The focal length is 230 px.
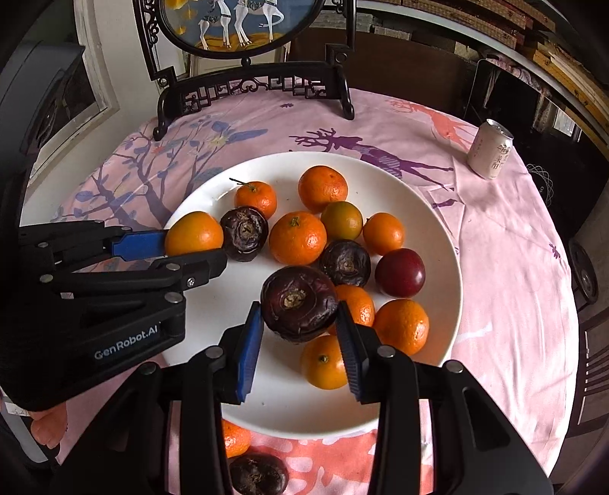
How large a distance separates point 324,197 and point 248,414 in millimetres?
178

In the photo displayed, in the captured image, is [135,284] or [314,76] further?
[314,76]

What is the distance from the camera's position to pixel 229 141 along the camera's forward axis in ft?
1.043

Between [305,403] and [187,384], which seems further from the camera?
[305,403]

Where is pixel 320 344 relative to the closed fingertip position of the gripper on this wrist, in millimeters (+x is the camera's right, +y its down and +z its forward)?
(10, 20, 1)

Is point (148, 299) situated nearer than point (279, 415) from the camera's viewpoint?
Yes

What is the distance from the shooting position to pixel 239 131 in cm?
33.5

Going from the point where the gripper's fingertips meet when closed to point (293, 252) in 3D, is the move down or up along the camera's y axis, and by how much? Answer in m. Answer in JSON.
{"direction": "up", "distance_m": 0.034}

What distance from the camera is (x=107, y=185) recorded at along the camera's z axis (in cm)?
29.9

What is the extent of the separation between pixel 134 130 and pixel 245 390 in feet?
4.810

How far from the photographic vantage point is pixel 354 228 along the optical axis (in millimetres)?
184

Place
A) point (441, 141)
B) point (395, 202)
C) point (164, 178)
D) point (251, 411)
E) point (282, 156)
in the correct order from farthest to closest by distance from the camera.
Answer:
point (441, 141), point (164, 178), point (282, 156), point (395, 202), point (251, 411)

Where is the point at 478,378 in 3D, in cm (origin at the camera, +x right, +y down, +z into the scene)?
(15.2, 11.1, 13.4)

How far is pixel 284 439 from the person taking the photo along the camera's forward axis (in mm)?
125

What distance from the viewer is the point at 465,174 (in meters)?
0.281

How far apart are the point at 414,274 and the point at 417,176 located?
0.582 feet

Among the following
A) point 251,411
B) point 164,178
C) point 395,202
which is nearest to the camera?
point 251,411

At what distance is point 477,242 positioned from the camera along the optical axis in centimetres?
20.9

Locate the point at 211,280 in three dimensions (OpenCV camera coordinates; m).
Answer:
(-0.077, 0.027, 0.189)

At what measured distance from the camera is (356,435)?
125 millimetres

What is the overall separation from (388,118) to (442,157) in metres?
0.138

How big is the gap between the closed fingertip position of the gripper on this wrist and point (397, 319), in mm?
60

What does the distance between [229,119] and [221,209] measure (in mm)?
251

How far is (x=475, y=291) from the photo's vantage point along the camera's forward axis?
0.180 meters

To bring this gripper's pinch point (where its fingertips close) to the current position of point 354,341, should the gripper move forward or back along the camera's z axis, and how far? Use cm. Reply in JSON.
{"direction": "back", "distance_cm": 4.7}

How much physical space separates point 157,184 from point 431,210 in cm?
34.2

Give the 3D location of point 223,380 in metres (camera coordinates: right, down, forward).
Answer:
(-0.025, 0.043, 0.065)
